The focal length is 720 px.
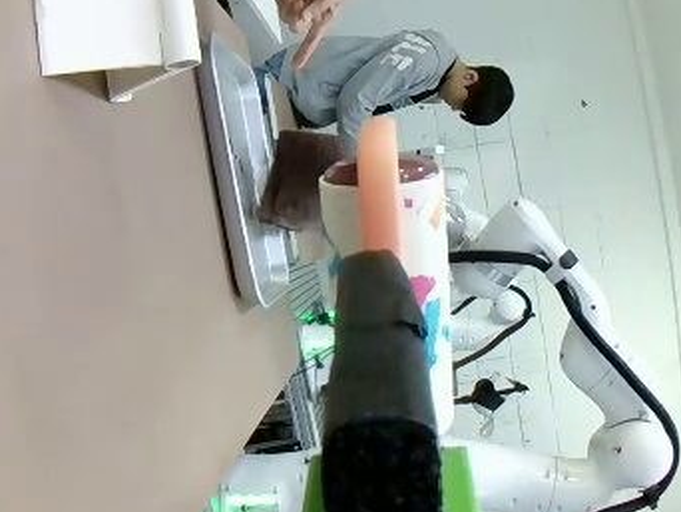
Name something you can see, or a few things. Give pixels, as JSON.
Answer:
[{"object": "thin orange stick", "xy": [377, 176]}]

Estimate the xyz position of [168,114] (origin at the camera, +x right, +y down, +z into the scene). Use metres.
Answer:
(-0.179, -0.147, 0.722)

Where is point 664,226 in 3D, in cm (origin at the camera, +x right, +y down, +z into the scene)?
(191.0, -20.1, 396.6)

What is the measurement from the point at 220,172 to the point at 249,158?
0.237 metres

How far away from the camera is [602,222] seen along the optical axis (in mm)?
4042

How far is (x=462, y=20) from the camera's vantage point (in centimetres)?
413.7

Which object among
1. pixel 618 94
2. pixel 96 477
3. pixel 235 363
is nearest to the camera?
pixel 96 477

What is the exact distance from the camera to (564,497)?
1.082 metres

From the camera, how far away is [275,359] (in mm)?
1083

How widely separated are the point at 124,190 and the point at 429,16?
391.9cm

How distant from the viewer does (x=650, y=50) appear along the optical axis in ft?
12.788

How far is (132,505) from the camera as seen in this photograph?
46.0 centimetres

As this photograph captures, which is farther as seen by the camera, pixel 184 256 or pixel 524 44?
pixel 524 44

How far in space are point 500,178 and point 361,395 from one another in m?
4.172

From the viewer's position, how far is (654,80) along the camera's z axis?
3.931 m

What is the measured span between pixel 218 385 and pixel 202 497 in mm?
151

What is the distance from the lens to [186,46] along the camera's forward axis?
475 mm
